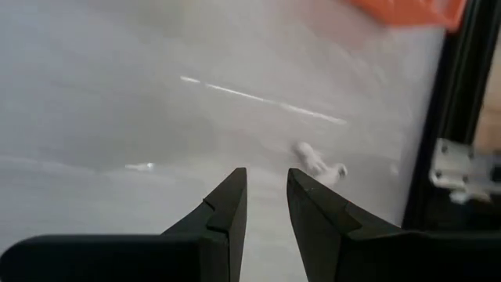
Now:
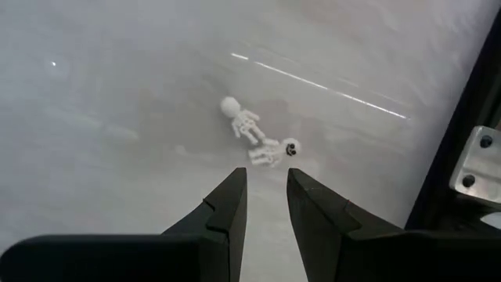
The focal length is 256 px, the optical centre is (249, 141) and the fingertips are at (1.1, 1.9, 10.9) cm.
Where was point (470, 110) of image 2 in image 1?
[434, 126]
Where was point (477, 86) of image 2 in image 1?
[434, 113]
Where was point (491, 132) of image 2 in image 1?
[446, 141]
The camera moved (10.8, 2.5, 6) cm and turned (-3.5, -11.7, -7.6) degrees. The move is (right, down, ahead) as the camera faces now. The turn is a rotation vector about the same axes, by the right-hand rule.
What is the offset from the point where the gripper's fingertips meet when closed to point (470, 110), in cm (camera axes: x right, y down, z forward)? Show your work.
Same point in image 1: (434, 126)
Lens distortion: small
With the camera's turn undone = (434, 126) rotated by (3.5, 11.7, 7.6) degrees = (531, 139)
Parallax in x = 531 − 470 = 61 px
Pixels from centre = 531 − 249 = 282 px
Depth = (focal length × move right − pixels from centre × move ahead) / parallax = (256 × 10.8 − 282 × 6) / 61 = (2764.8 − 1692) / 61 = 1072.8 / 61 = 17.6 cm
Right of the camera ≈ 15.4 cm
Down from the camera ≈ -2.2 cm
From the fingertips = (right, down, depth) − fingertips = (15.4, -2.2, 17.6) − (1.1, 1.9, 10.9) = (14.3, -4.1, 6.7) cm
Between the fingers? no
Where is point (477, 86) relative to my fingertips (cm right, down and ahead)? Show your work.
Same point in image 1: (434, 113)
Lens distortion: small
With the camera's turn undone = (434, 113) rotated by (3.5, 11.7, 7.6) degrees = (534, 124)
Parallax in x = 534 − 477 = 57 px
Pixels from centre = 534 − 249 = 285 px
Depth = (focal length × move right − pixels from centre × move ahead) / parallax = (256 × 10.8 − 285 × 6) / 57 = (2764.8 − 1710) / 57 = 1054.8 / 57 = 18.5 cm
Right of the camera ≈ 16.8 cm
Down from the camera ≈ -4.0 cm
From the fingertips = (right, down, depth) − fingertips = (16.8, -4.0, 18.5) − (1.1, 1.9, 10.9) = (15.7, -5.9, 7.6) cm
Between the fingers? no
